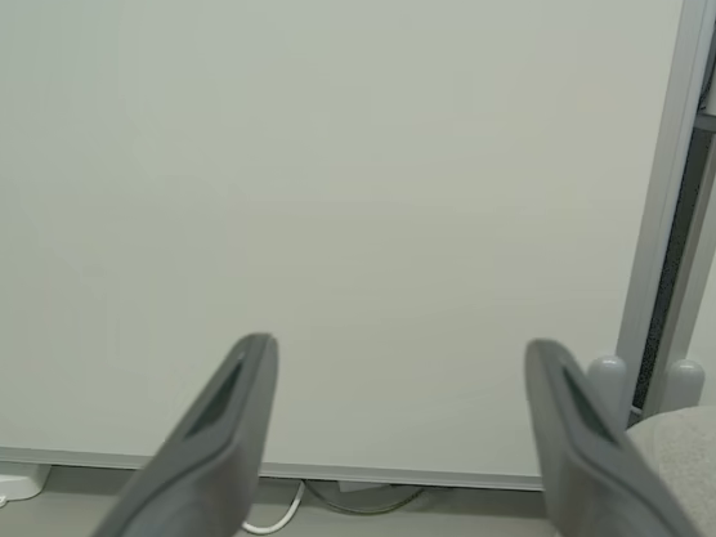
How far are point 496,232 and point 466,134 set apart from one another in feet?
0.317

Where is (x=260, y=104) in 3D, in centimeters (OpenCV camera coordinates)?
(-8.7, -14.5, 58.5)

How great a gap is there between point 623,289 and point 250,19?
425 millimetres

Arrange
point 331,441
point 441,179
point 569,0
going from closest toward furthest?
point 569,0, point 441,179, point 331,441

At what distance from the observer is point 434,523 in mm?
741

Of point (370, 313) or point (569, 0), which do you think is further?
point (370, 313)

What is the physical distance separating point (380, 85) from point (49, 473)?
661 millimetres

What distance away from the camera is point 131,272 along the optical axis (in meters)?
0.660

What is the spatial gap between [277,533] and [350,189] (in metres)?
0.417

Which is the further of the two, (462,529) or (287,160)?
(462,529)

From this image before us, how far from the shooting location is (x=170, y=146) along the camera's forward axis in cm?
60.8

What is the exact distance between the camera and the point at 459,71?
555mm

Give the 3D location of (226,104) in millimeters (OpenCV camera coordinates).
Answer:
(-118, -145, 589)

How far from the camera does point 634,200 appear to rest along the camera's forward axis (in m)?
0.577

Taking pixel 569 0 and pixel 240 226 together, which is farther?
pixel 240 226

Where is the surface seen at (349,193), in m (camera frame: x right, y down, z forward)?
(-0.008, -0.069, 0.605)

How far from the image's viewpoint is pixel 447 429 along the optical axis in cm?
68.8

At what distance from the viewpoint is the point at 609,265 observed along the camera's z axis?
1.974 feet

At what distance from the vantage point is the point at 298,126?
58.8 cm

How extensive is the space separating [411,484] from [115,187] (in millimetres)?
453

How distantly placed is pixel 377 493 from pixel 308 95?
0.492m

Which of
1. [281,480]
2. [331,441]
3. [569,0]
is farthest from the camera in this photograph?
[281,480]

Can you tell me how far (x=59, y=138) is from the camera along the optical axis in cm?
61.7
